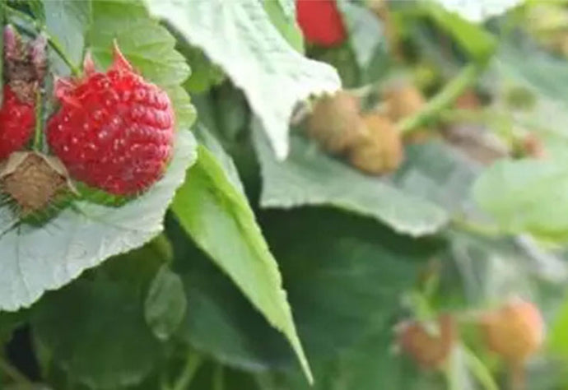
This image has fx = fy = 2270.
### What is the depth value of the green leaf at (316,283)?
48.2 cm.

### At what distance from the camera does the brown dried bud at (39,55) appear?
34.8 cm.

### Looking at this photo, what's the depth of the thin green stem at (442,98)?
53.6 cm.

